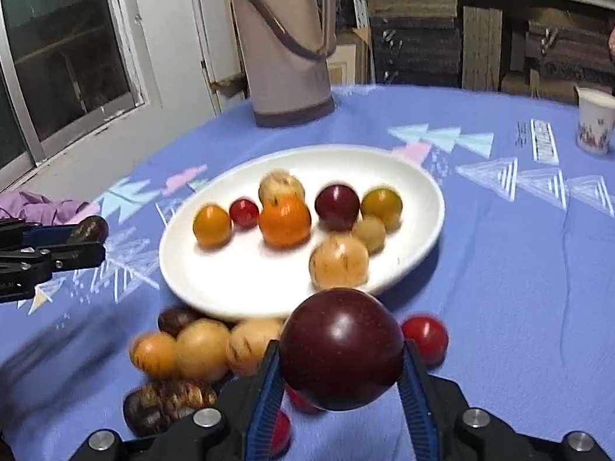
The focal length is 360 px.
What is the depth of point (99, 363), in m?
0.240
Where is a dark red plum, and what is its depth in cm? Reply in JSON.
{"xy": [342, 349], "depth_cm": 9.9}
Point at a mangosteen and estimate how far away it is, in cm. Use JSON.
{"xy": [91, 227], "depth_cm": 21.5}
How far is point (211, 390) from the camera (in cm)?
20.2
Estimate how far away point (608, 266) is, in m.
0.249
